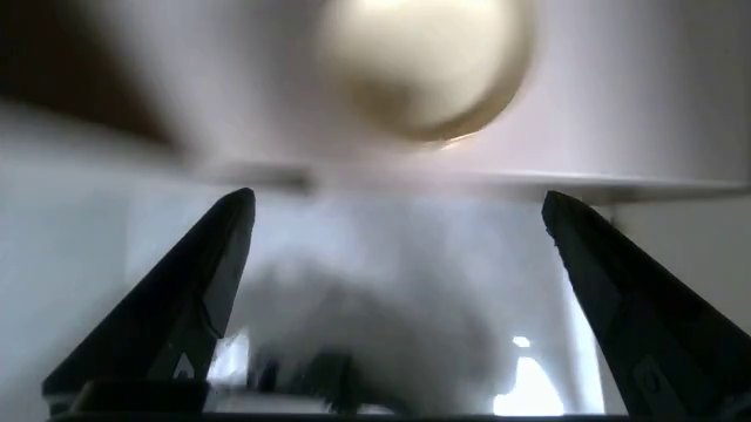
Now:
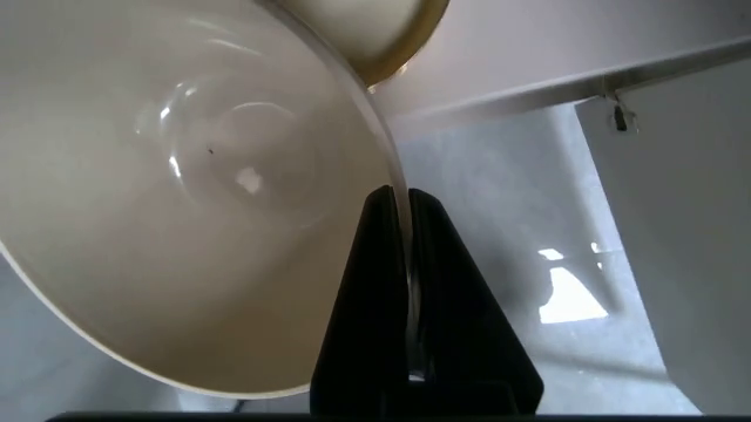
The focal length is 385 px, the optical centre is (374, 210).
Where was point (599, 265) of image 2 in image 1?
[569, 362]
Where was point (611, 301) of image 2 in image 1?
[575, 402]
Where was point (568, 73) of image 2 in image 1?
[586, 172]
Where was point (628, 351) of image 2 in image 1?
out of view
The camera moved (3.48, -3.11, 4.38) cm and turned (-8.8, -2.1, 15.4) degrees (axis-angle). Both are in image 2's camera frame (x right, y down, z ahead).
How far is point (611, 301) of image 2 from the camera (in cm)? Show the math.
In image 1: (575, 402)
Lens distortion: small
Corrected for the turn = (575, 402) rotated by (8.8, 2.1, -15.4) degrees = (617, 278)
Shift in y = 278 - 301 = -23 px
Pixels from centre = 278 - 210 = 68 px
Depth = (focal length * move down - pixels from centre * move ahead) / shift = (385 * (-3.11) - 68 * 4.38) / (-23) = (-1197.35 - 297.84) / (-23) = -1495.19 / (-23) = 65.0 cm
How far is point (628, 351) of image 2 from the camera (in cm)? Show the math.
In image 1: out of view, so can't triangulate
Depth: about 66.9 cm
